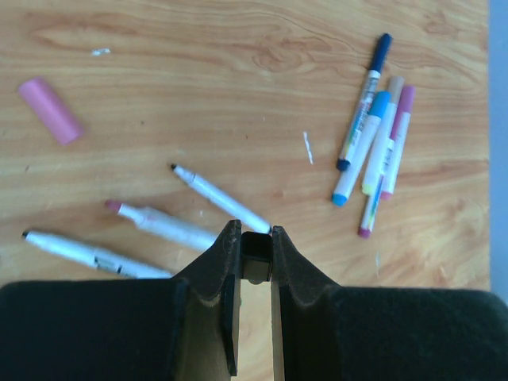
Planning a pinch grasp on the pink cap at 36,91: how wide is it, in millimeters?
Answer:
13 mm
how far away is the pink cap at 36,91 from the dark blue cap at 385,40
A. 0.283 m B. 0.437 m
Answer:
A
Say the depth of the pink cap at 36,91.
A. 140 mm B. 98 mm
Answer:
A
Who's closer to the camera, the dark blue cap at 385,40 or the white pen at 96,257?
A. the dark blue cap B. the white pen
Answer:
B
